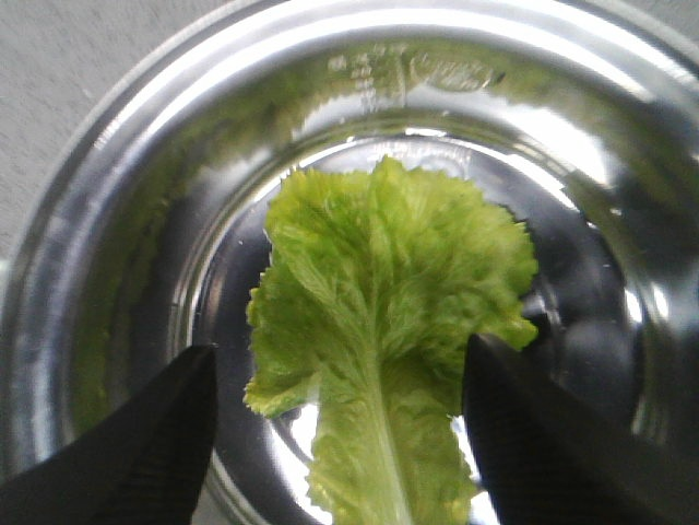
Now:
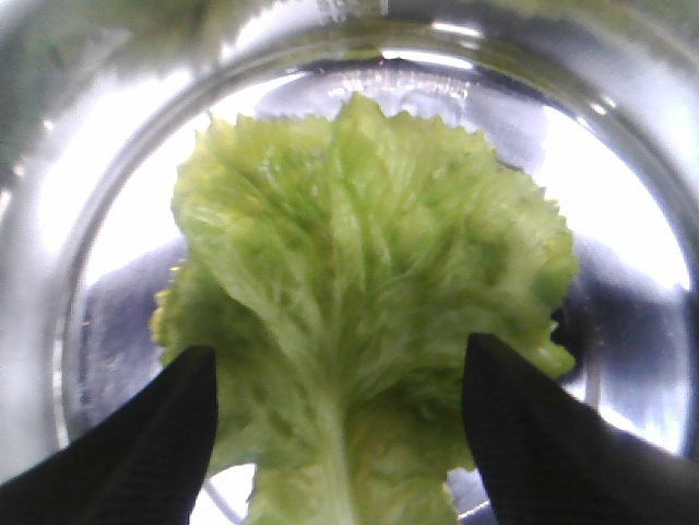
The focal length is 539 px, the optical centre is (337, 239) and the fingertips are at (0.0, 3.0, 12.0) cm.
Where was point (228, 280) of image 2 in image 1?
[302, 275]
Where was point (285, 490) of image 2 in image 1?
[340, 420]
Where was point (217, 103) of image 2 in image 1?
[291, 165]
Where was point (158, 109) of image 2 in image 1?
[252, 170]
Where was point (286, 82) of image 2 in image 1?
[337, 150]
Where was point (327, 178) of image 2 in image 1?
[367, 211]
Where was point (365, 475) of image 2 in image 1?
[395, 408]
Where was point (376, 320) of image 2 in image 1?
[401, 301]
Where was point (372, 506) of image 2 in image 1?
[401, 432]
